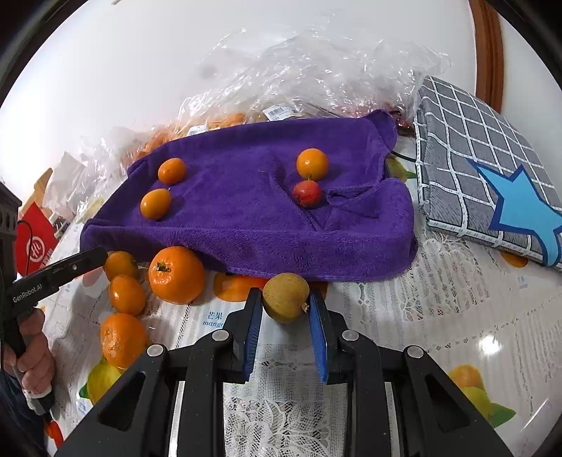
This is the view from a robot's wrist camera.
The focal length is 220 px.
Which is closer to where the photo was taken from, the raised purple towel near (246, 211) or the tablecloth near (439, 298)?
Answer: It looks like the tablecloth is nearer.
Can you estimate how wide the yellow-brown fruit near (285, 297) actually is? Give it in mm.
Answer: 25 millimetres or so.
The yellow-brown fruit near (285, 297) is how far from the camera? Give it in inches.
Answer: Depth: 4.2 inches.
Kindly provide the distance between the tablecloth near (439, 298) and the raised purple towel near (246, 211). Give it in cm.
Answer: Roughly 17.4 centimetres.
